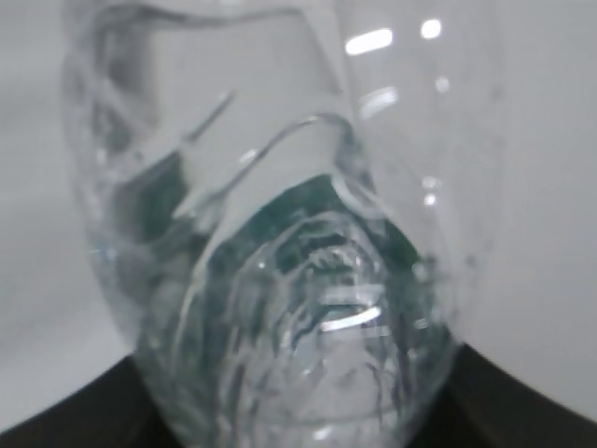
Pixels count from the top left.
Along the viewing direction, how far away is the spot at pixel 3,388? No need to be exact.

21cm.

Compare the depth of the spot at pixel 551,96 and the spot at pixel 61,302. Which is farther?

The spot at pixel 551,96.

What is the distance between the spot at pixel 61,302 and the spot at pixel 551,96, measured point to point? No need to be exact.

30cm.

